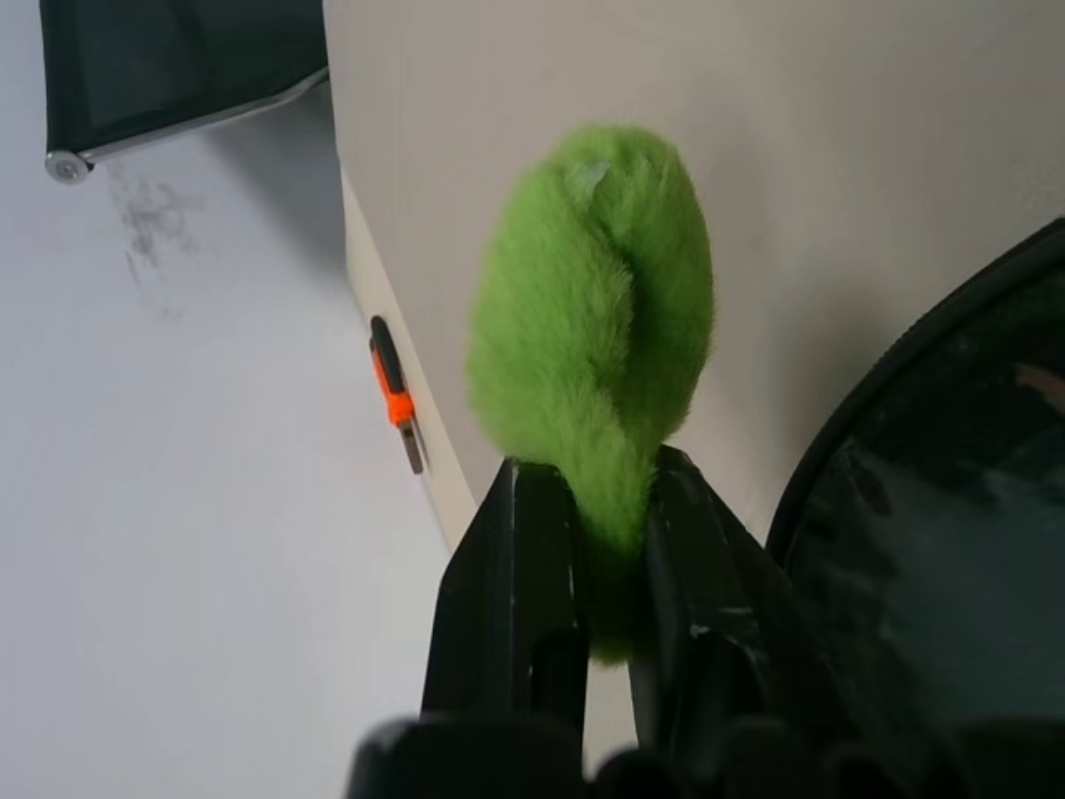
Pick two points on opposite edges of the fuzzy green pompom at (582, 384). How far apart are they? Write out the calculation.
True size: about 2.9 cm
Edges: (468, 357), (686, 410)
Size in the image = sqrt((686 - 468)^2 + (410 - 357)^2) = 224 px
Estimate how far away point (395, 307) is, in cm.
60.2
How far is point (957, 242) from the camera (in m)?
0.11
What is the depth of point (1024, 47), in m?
0.09
